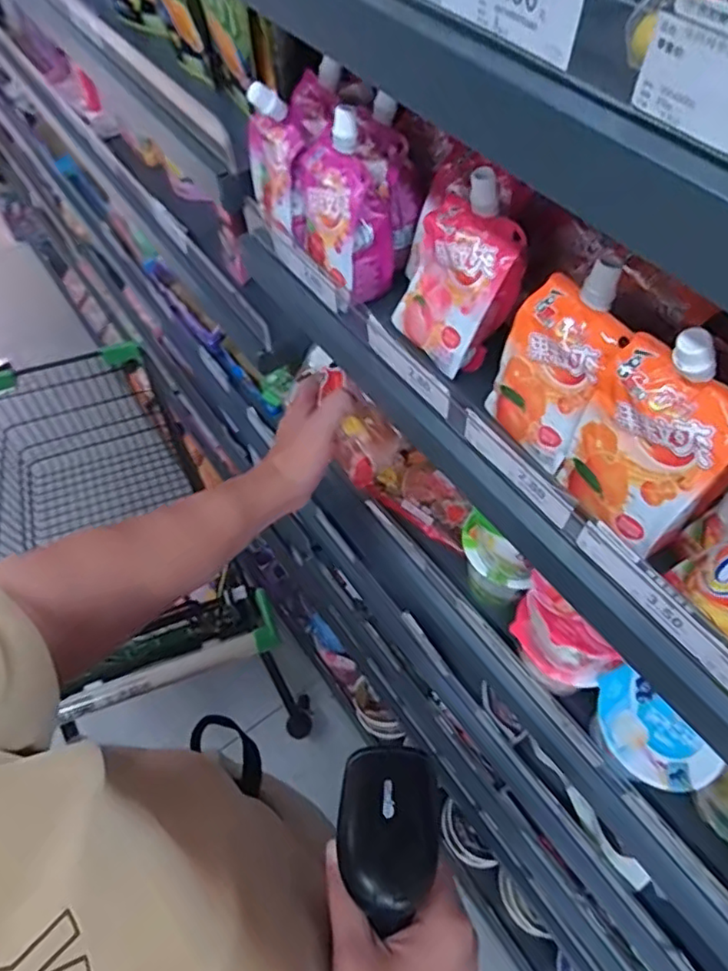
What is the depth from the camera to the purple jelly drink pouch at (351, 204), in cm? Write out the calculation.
Edge pixels: (320, 136), (375, 300)
Real span across the line of sight ~ 14.2 cm
Span in pixels = sqrt((375 - 320)**2 + (300 - 136)**2) = 173 px
Focal length ~ 610 px
Distance = focal length * real span / span in pixels = 610 * 14.2 / 173 = 50.1 cm
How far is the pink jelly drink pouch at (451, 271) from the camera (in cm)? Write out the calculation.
Edge pixels: (497, 175), (436, 367)
Real span across the line of sight ~ 14.8 cm
Span in pixels = sqrt((497 - 436)**2 + (367 - 175)**2) = 201 px
Distance = focal length * real span / span in pixels = 610 * 14.8 / 201 = 44.9 cm
